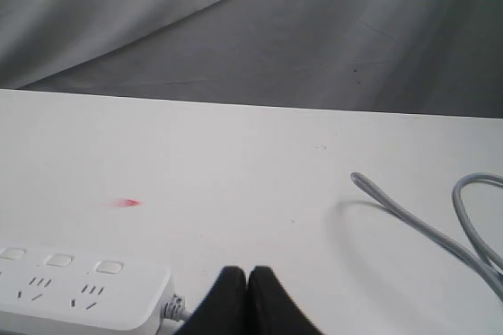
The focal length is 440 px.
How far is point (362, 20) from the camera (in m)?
1.117
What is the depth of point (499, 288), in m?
0.361
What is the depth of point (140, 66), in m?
1.235
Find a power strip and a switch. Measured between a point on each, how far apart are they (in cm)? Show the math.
Power strip: pixel (65, 296), depth: about 32.0 cm
Switch: pixel (107, 267), depth: about 34.8 cm
Gap in the image plane: about 2.7 cm
Depth gap = 34.8 - 32.0 = 2.8 cm
Distance = sqrt(gap in the image plane^2 + depth gap^2) = sqrt(2.7^2 + 2.8^2) = 3.9 cm
